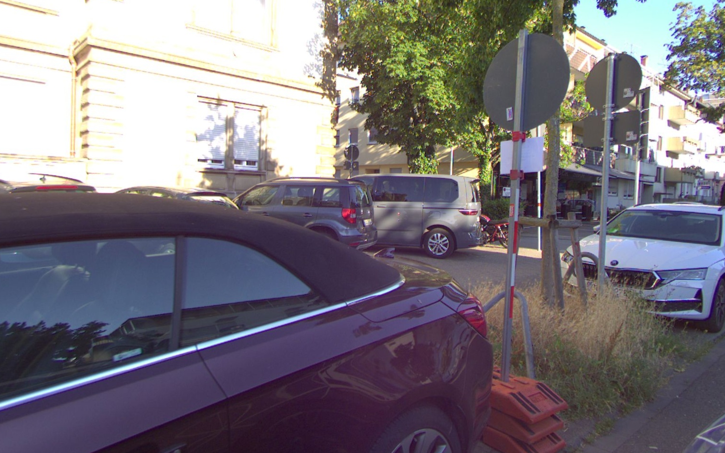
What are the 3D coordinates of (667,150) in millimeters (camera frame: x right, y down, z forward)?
(27991, -6860, 45380)

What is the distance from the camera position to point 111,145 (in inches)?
432

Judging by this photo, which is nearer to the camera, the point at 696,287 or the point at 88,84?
the point at 696,287

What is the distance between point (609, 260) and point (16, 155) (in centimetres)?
1129

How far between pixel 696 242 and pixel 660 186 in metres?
44.4

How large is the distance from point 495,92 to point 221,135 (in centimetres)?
1126

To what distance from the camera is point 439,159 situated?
27.1 m

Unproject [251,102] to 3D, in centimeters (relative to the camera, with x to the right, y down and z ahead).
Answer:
(-328, -351, 1360)

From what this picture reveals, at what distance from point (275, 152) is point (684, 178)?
4846 cm

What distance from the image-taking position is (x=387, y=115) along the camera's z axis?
51.6 feet

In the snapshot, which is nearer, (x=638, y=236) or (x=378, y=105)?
(x=638, y=236)

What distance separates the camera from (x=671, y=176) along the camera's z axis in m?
45.7

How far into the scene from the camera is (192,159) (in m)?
12.4

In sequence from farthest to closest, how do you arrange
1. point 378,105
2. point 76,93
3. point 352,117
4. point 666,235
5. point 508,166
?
point 352,117, point 378,105, point 76,93, point 666,235, point 508,166

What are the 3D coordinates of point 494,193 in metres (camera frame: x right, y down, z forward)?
(6.83, -1.70, 25.14)

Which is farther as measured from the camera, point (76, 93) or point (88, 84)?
point (76, 93)

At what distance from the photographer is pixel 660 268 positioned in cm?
573

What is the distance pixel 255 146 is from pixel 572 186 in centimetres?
2757

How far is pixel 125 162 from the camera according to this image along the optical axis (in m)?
11.3

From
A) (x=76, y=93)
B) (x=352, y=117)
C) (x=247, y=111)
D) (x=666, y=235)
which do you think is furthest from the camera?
(x=352, y=117)

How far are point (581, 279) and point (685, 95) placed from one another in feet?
173

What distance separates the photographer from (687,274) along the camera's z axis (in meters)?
5.78

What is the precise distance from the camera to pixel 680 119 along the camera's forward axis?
4764 centimetres
